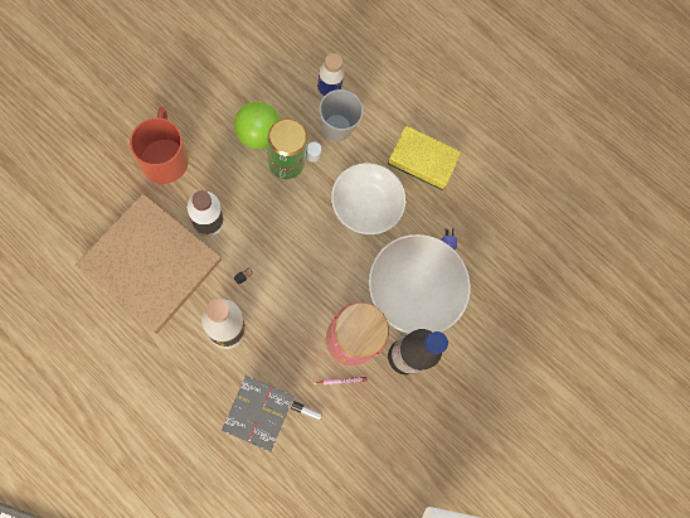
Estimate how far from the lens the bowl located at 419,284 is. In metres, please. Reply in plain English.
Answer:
The image puts the bowl located at 419,284 at a depth of 1.193 m.
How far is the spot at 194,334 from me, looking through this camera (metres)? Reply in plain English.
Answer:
The distance from the camera to the spot at 194,334 comes out to 1.136 m.
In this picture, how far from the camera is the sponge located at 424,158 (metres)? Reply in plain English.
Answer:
Measured from the camera, the sponge located at 424,158 is 1.219 m away.
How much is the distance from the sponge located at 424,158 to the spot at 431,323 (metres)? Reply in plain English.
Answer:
The vector from the sponge located at 424,158 to the spot at 431,323 has a length of 0.294 m.
